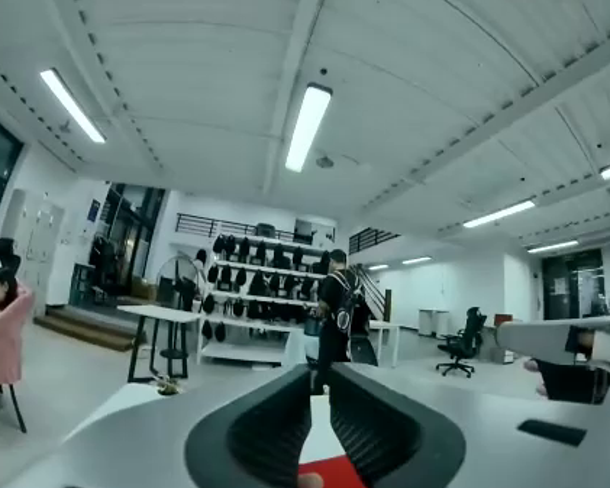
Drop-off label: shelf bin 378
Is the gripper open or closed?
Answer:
The gripper looks nearly closed, with its jaws close together around something white and red.
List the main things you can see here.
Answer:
gripper, tables, shelves of dark items, people, fan, office chair, lockers, stairs, ceiling lights
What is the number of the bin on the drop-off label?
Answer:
bin 378
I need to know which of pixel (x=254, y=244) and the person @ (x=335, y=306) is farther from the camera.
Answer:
pixel (x=254, y=244)
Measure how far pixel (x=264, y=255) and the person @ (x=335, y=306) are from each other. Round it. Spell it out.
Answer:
one hundred sixty-three centimetres
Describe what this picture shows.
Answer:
A wide-angle view from a gripper over a table in a bright white room, with a person standing near shelves full of dark items, an office chair, stairs and long ceiling lights.
